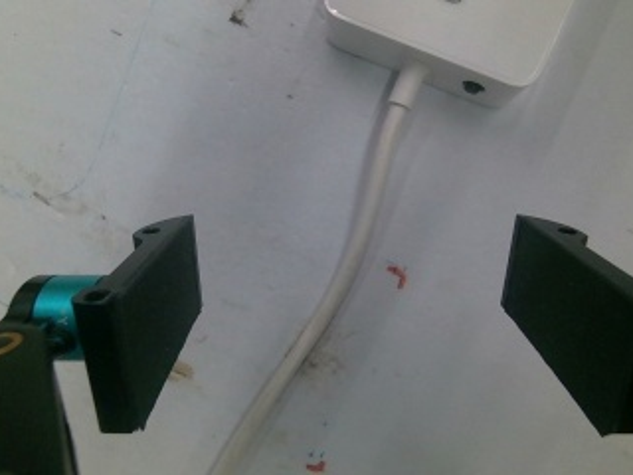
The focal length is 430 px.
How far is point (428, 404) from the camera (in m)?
0.192
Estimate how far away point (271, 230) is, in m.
0.195
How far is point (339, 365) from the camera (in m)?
0.195
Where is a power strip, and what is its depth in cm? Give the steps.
Pixel: (481, 42)
Edges: (351, 53), (548, 53)
Size in the image = 548 - 351 = 197 px
Real size: about 7.6 cm
Depth = focal length * real size / size in the image = 430 * 7.6 / 197 = 16.6 cm
